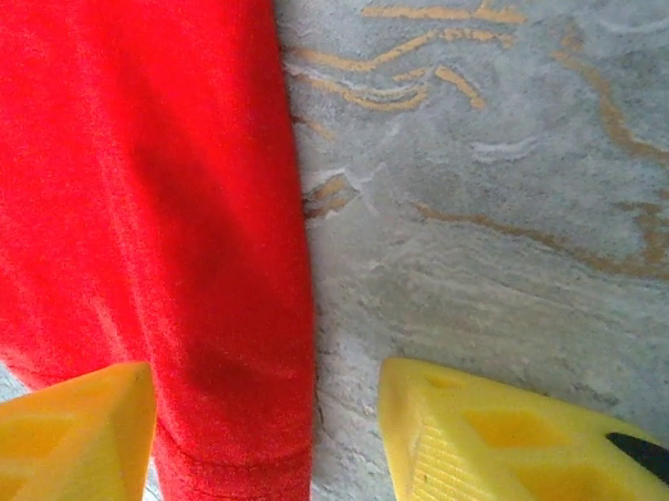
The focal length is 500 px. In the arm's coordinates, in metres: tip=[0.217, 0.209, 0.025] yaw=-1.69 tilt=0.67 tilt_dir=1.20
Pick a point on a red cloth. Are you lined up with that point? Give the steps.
Red cloth: pixel (73, 202)
Going straight down, the gripper lands at: (287, 366)
Gap right in the image ≈ -0.064 m
Gap up in the image ≈ 0.023 m
Image right, in the arm's axes = (cos(yaw), sin(yaw)) = (cos(-1.69), sin(-1.69)) = (-0.119, -0.993)
Image up, in the arm's axes = (-sin(yaw), cos(yaw)) = (0.993, -0.119)
Move = gap right * image right + gap up * image up = -0.064 * (-0.119, -0.993) + 0.023 * (0.993, -0.119) = (0.030, 0.061) m
Target = tip + move = (0.217, 0.209) + (0.030, 0.061) = (0.247, 0.270) m
Distance to move = sqrt(0.030^2 + 0.061^2) = 0.068 m
Lined up (within 0.02 m)? 0.068 >= 0.02, so no
